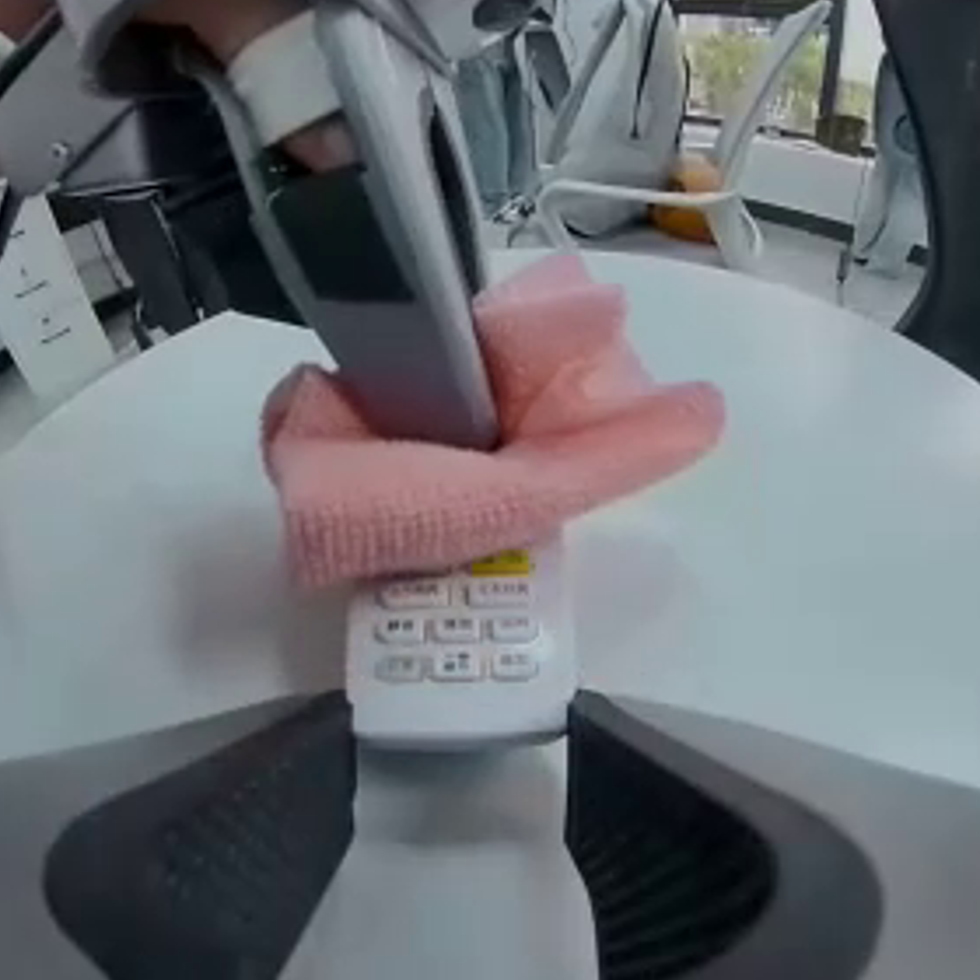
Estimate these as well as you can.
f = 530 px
For a two-finger grasp, how wide is the white remote control? Answer in centimetres. Just the number.
4.4
Which is farther from the spot the photo was taken from, the white remote control or the pink cloth?
pink cloth
In the actual world, the white remote control at (456, 631) is how far from the pink cloth at (477, 449)? Answer in centimetres. Just the number.
4.6
